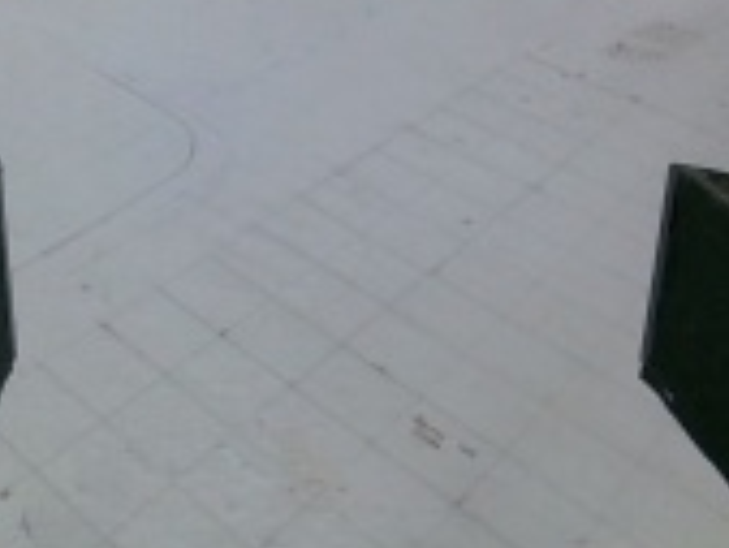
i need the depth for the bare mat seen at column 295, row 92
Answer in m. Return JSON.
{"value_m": 0.341}

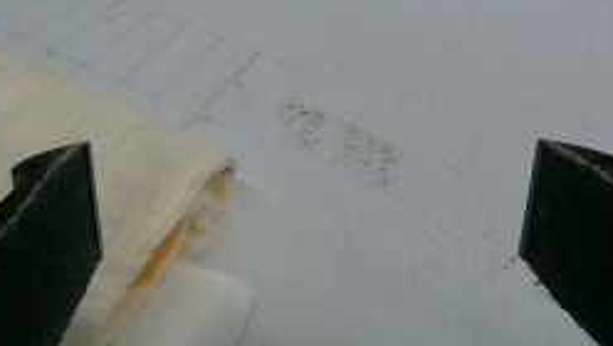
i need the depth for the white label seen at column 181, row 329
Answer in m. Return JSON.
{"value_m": 0.145}

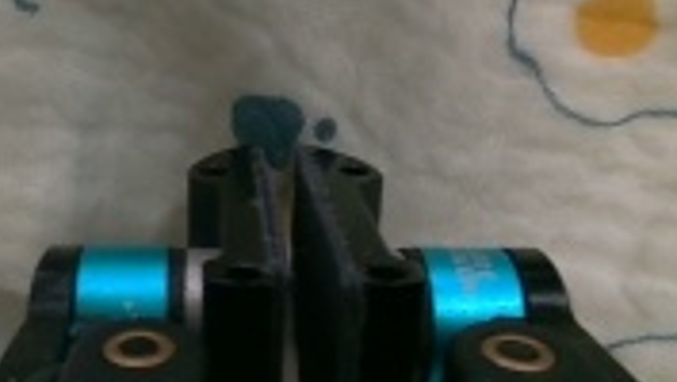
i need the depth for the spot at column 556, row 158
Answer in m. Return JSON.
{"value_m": 0.120}

